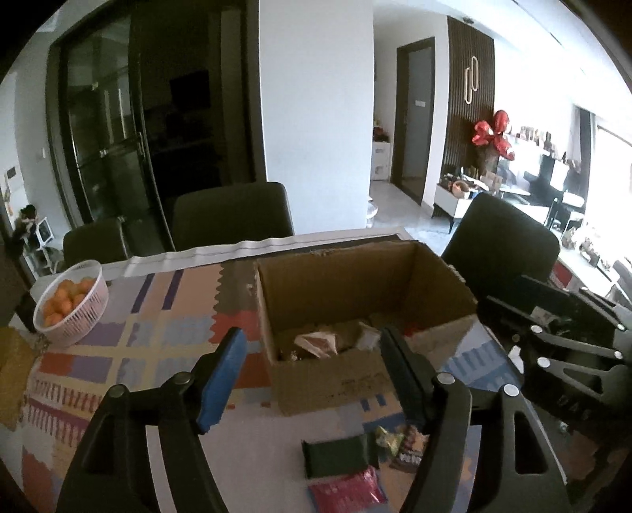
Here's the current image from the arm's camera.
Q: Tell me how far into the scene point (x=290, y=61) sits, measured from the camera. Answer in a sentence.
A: From the lens, point (x=290, y=61) is about 0.886 metres away.
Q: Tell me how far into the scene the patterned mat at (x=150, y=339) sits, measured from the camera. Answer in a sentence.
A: From the lens, the patterned mat at (x=150, y=339) is about 0.363 metres away.
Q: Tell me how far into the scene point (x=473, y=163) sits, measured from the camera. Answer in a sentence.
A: From the lens, point (x=473, y=163) is about 2.066 metres away.
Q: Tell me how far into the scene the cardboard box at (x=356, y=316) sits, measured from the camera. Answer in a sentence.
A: From the lens, the cardboard box at (x=356, y=316) is about 0.392 metres away.
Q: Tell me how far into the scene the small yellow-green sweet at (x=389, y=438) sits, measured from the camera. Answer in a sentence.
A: From the lens, the small yellow-green sweet at (x=389, y=438) is about 0.230 metres away.
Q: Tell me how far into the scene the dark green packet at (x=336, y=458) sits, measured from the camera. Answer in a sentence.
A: From the lens, the dark green packet at (x=336, y=458) is about 0.217 metres away.
